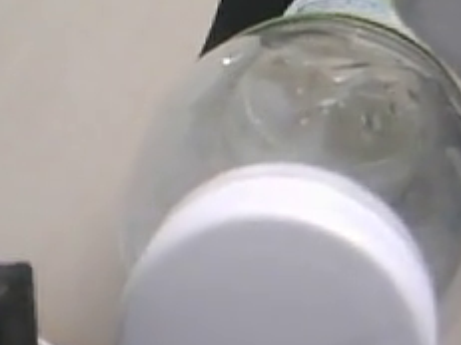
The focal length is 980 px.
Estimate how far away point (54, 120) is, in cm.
36.0
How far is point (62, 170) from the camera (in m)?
0.358
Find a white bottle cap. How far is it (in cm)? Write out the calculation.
Position in the image: (278, 322)
Edges: (120, 336), (436, 336)
Span in pixels = 436 - 120 = 316 px
Actual span ~ 3.9 cm
Depth = focal length * actual span / span in pixels = 980 * 3.9 / 316 = 12.1 cm
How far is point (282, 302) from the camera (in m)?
0.119
